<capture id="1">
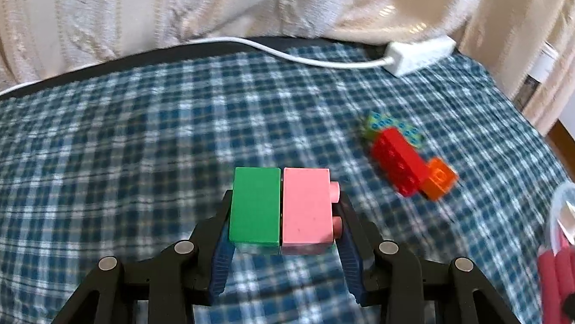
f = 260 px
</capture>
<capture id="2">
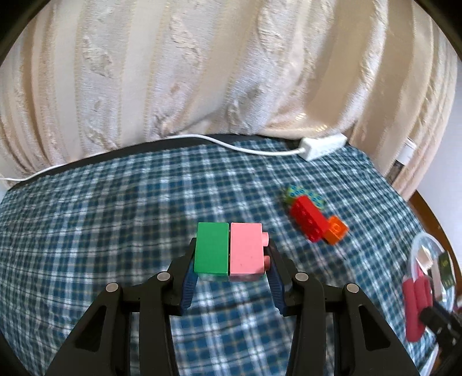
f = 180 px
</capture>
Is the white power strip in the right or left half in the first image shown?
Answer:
right
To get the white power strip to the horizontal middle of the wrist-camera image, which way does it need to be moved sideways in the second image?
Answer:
left
